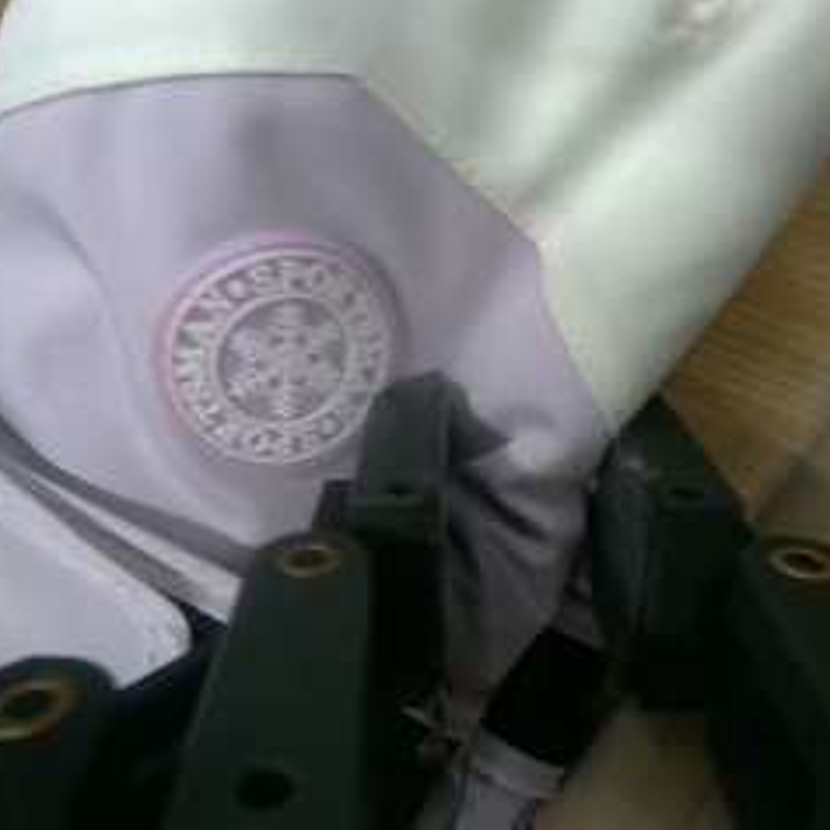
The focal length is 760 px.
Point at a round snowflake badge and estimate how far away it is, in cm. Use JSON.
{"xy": [281, 330], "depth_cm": 9.1}
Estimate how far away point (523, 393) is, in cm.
9.2
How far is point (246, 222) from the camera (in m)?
0.088
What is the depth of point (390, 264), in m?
0.092
